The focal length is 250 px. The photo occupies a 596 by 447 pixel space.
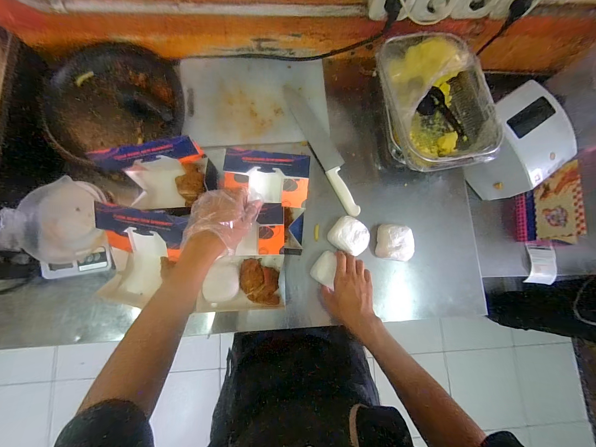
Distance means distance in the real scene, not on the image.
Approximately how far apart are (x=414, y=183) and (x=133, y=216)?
0.603m

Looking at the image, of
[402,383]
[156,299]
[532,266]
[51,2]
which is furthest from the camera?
[532,266]

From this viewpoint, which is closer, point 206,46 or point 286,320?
point 286,320

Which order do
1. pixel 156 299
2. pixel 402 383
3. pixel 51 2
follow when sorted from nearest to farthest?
pixel 156 299 → pixel 402 383 → pixel 51 2

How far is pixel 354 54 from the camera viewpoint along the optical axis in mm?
630

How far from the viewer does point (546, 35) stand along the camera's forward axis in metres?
0.609

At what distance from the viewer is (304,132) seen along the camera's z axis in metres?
0.609

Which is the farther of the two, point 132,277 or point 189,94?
point 189,94

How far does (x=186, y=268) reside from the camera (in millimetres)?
363

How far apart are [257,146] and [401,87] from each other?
13.44 inches

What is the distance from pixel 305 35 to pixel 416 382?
71.8 cm

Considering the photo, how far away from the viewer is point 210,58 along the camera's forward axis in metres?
0.626

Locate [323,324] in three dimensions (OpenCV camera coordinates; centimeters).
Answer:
(5.5, 21.9, 54.7)

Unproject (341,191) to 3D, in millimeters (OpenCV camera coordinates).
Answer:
(102, -74, 592)

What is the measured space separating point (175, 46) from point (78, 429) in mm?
711

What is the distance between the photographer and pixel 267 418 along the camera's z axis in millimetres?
406

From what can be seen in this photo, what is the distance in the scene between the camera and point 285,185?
0.522 meters

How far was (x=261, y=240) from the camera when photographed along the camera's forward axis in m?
0.520

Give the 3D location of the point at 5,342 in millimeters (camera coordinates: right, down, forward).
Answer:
(-595, 242, 516)

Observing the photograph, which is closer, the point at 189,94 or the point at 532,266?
the point at 189,94

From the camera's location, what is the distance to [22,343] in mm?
517

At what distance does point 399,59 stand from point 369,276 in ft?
1.522

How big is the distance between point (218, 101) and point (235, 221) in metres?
0.359
